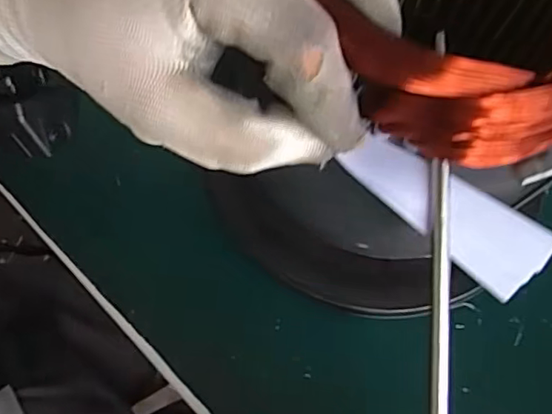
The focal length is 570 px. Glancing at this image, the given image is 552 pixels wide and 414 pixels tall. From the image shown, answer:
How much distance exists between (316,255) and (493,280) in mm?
129

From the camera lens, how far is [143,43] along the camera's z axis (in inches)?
6.45

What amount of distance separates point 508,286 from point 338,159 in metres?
0.071

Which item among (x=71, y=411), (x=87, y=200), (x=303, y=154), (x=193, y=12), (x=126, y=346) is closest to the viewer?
(x=193, y=12)

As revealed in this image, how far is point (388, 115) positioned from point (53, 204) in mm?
225

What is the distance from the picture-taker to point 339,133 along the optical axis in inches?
6.93

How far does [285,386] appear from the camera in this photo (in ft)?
0.962

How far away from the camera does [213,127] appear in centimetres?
17.1

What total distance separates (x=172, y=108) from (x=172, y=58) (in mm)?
15

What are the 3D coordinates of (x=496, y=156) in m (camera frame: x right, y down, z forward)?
(0.068, -0.016, 0.175)

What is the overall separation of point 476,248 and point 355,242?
83mm

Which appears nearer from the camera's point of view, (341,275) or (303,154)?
(303,154)

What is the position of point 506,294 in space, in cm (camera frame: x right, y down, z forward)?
(7.8, 2.9, 19.1)

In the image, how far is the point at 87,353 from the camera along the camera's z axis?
0.464m

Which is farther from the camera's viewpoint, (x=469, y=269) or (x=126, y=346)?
(x=126, y=346)

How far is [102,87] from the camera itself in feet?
0.573

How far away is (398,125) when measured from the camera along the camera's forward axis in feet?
0.584

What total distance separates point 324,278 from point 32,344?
24.9 centimetres

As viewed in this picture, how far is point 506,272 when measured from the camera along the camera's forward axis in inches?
7.44

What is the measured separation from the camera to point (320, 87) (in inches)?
6.35

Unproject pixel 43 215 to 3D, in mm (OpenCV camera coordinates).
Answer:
(-132, 5, 329)

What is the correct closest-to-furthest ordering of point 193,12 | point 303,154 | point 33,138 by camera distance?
point 193,12
point 303,154
point 33,138

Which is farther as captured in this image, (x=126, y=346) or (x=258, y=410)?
(x=126, y=346)
